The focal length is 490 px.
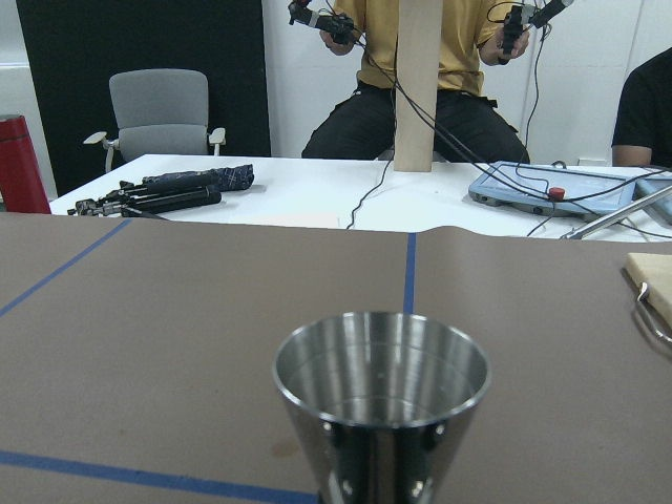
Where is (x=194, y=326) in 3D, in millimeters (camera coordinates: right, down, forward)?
(-134, 68, 463)

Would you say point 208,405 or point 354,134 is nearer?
point 208,405

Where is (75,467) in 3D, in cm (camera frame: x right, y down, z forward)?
(-17.3, 14.1, 32.1)

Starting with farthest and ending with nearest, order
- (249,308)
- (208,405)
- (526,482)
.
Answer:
(249,308), (208,405), (526,482)

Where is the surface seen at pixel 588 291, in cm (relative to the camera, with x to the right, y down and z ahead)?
(26.0, 3.8, 50.3)

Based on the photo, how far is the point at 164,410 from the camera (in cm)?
36.6

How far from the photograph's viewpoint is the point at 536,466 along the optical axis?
314mm

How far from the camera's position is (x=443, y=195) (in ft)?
3.459

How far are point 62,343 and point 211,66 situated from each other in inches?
82.56

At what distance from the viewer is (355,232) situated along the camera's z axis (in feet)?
2.118

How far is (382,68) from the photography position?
153.9cm

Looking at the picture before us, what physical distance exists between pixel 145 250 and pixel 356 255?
264 mm

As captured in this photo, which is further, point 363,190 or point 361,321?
point 363,190

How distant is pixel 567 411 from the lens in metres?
0.356

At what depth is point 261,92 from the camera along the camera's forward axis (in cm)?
231.5

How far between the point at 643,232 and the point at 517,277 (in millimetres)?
493

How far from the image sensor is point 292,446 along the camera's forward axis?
33.3 centimetres

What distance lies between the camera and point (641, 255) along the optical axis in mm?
530

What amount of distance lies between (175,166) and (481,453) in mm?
1147

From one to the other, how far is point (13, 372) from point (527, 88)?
7.790 feet

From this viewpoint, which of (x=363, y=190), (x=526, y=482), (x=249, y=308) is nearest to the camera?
(x=526, y=482)

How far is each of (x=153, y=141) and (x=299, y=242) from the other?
1.913 m

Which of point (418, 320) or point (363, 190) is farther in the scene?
point (363, 190)
